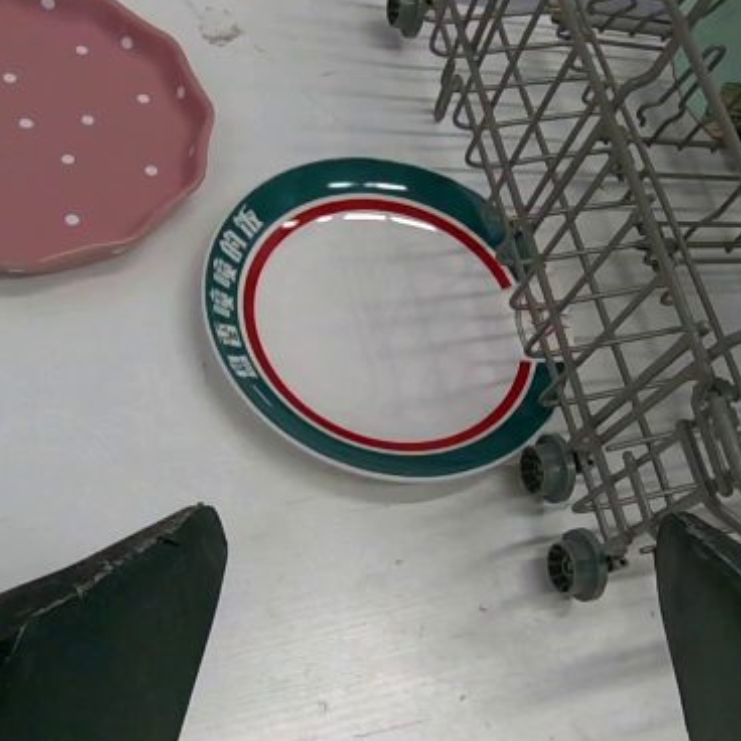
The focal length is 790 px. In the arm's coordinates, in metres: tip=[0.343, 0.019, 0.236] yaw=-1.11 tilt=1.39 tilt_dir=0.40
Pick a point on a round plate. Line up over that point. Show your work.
Round plate: at (361, 321)
Going straight down, the gripper lands at: (281, 713)
Gap right in the image ≈ 0.018 m
Gap up in the image ≈ 0.202 m
Image right, in the arm's axes = (cos(yaw), sin(yaw)) = (cos(-1.11), sin(-1.11)) = (0.445, -0.896)
Image up, in the arm's axes = (-sin(yaw), cos(yaw)) = (0.896, 0.445)
Move = gap right * image right + gap up * image up = 0.018 * (0.445, -0.896) + 0.202 * (0.896, 0.445) = (0.189, 0.074) m
New position = tip + move = (0.343, 0.019) + (0.189, 0.074) = (0.532, 0.093) m
Length of the move = sqrt(0.189^2 + 0.074^2) = 0.203 m
Lined up before the move (within 0.02 m)? 0.203 >= 0.02, so no
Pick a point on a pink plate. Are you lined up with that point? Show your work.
Pink plate: at (25, 127)
Going straight down, the gripper lands at: (281, 713)
Gap right in the image ≈ -0.166 m
Gap up in the image ≈ 0.275 m
Image right, in the arm's axes = (cos(yaw), sin(yaw)) = (cos(-1.11), sin(-1.11)) = (0.445, -0.896)
Image up, in the arm's axes = (-sin(yaw), cos(yaw)) = (0.896, 0.445)
Move = gap right * image right + gap up * image up = -0.166 * (0.445, -0.896) + 0.275 * (0.896, 0.445) = (0.173, 0.271) m
New position = tip + move = (0.343, 0.019) + (0.173, 0.271) = (0.516, 0.290) m
Length of the move = sqrt(0.173^2 + 0.271^2) = 0.322 m
Lined up (within 0.02 m)? 0.322 >= 0.02, so no
